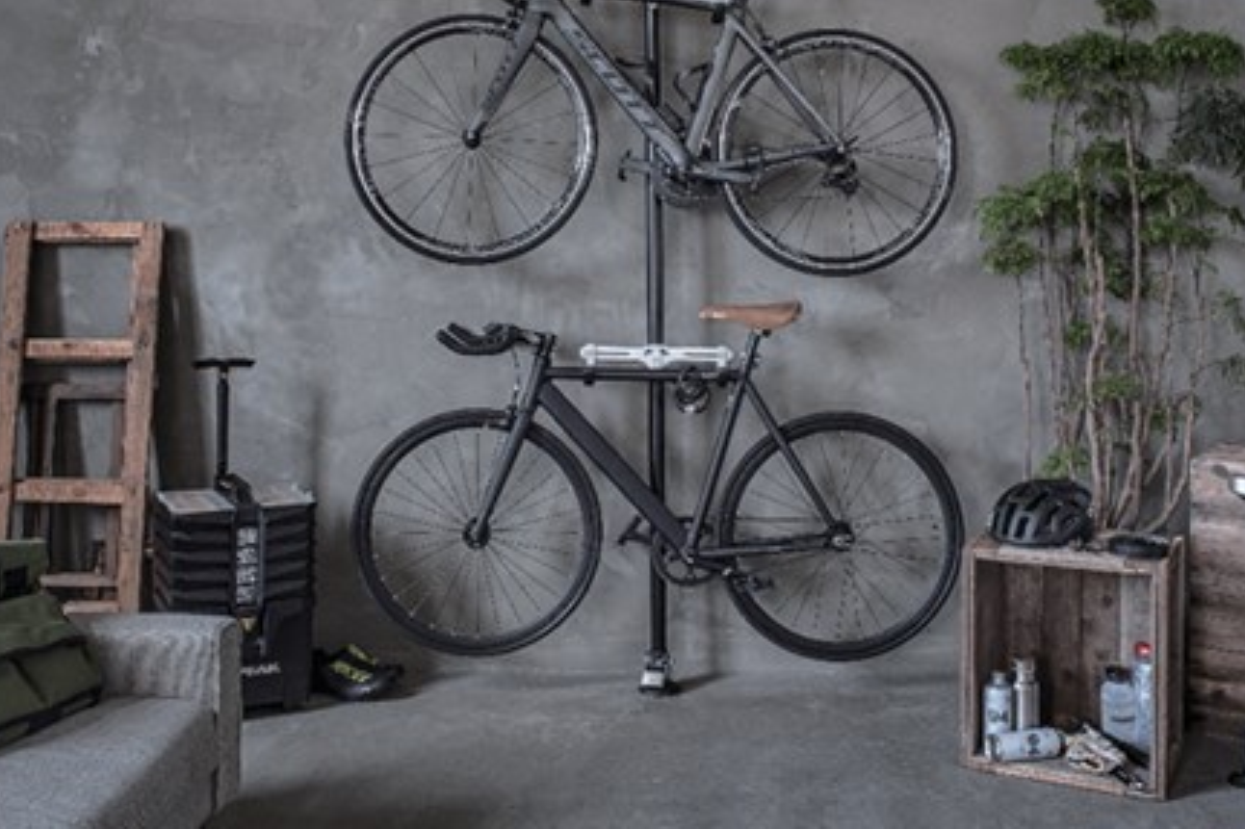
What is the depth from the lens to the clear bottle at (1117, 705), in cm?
343.6
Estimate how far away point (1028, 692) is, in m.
3.52
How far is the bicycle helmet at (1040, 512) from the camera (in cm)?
346.3
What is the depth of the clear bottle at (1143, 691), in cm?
339.9
